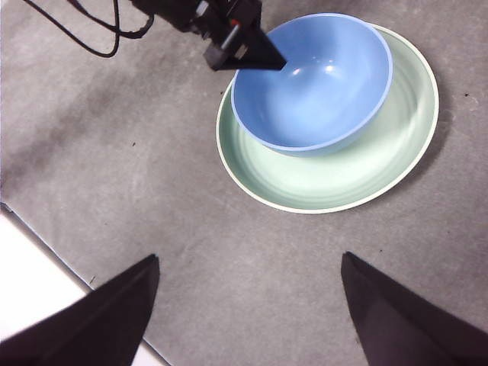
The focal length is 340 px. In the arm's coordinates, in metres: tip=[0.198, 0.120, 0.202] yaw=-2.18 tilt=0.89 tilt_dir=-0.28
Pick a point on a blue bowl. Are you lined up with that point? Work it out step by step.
Blue bowl: at (313, 85)
Going straight down, the gripper lands at: (334, 313)
Offset right in the image ≈ 0.004 m
Offset up in the image ≈ 0.215 m
Image right, in the arm's axes = (cos(yaw), sin(yaw)) = (cos(-2.18), sin(-2.18)) = (-0.572, -0.820)
Image up, in the arm's axes = (-sin(yaw), cos(yaw)) = (0.820, -0.572)
Move = offset right · image right + offset up · image up = 0.004 · (-0.572, -0.820) + 0.215 · (0.820, -0.572) = (0.174, -0.126) m
Target = tip + move = (0.198, 0.120) + (0.174, -0.126) = (0.372, -0.006) m
Length of the move = √(0.174² + (-0.126)²) = 0.215 m
Lined up (within 0.02 m)? 0.215 ≥ 0.02, so no
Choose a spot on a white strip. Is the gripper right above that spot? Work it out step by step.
White strip: at (30, 306)
Going straight down, the gripper lands at: (334, 313)
Offset right in the image ≈ -0.318 m
Offset up in the image ≈ 0.014 m
Image right, in the arm's axes = (cos(yaw), sin(yaw)) = (cos(-2.18), sin(-2.18)) = (-0.572, -0.820)
Image up, in the arm's axes = (-sin(yaw), cos(yaw)) = (0.820, -0.572)
Move = offset right · image right + offset up · image up = -0.318 · (-0.572, -0.820) + 0.014 · (0.820, -0.572) = (0.193, 0.253) m
Target = tip + move = (0.198, 0.120) + (0.193, 0.253) = (0.391, 0.373) m
Length of the move = √(0.193² + 0.253²) = 0.318 m
Lined up (within 0.02 m)? 0.318 ≥ 0.02, so no
